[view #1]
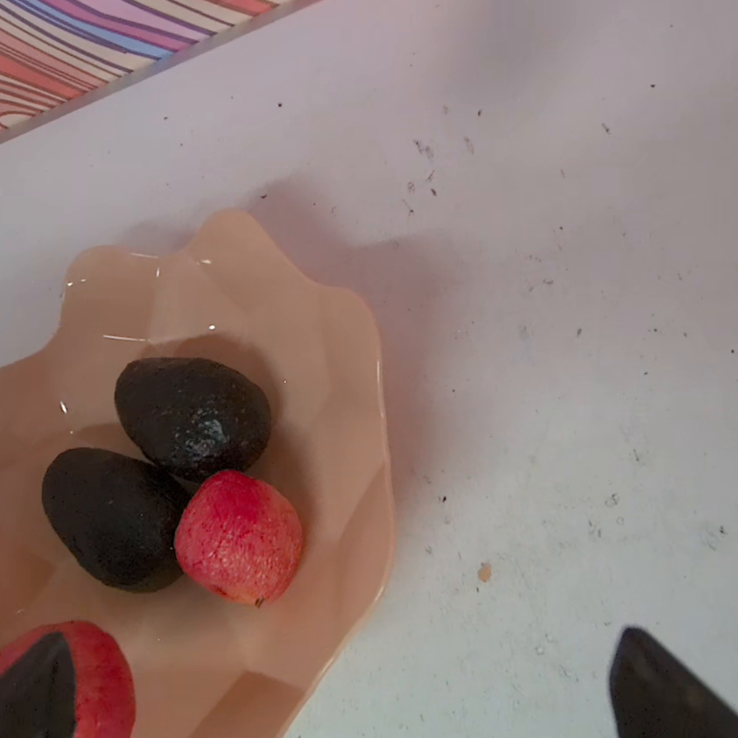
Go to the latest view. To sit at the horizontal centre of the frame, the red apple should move right.
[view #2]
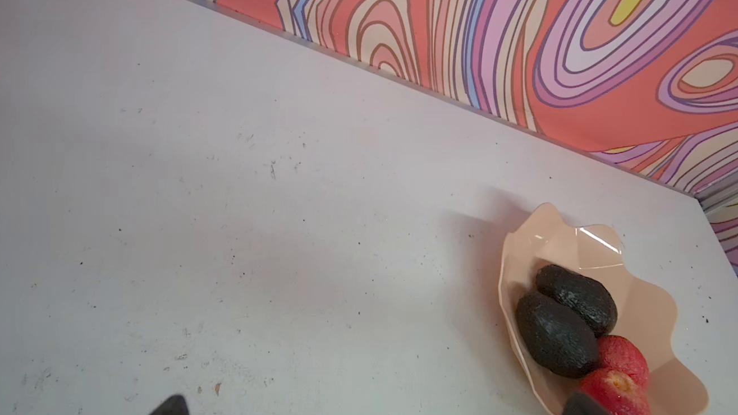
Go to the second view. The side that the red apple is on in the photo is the right.
